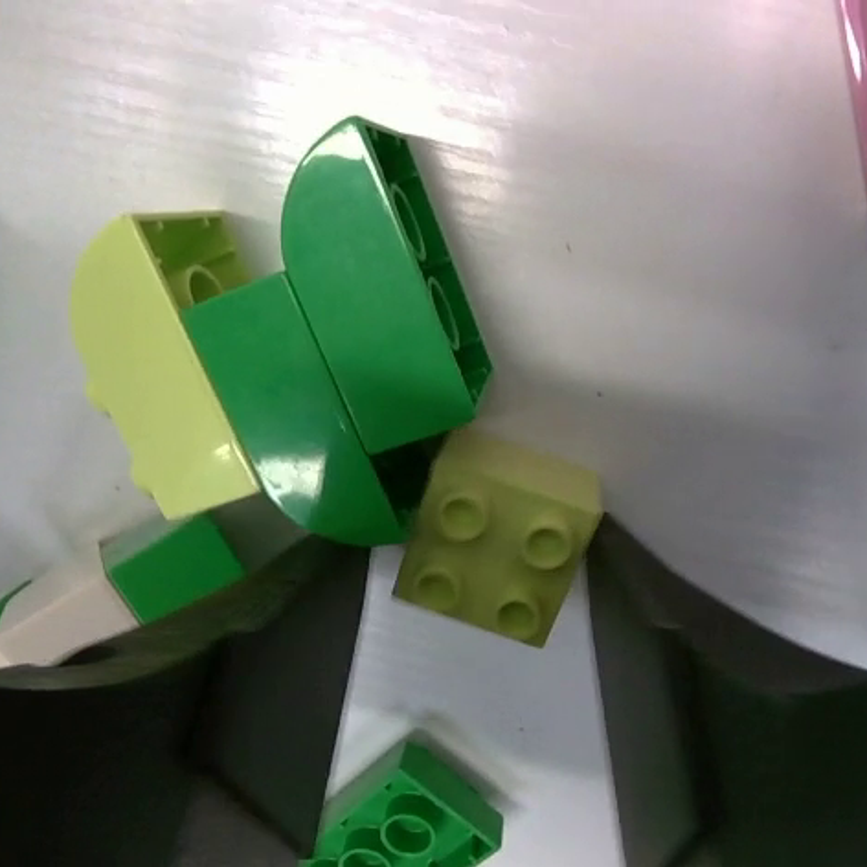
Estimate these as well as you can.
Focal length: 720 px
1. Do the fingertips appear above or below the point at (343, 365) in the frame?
below
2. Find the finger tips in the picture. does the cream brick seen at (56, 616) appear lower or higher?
lower
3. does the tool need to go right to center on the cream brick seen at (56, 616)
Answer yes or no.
no
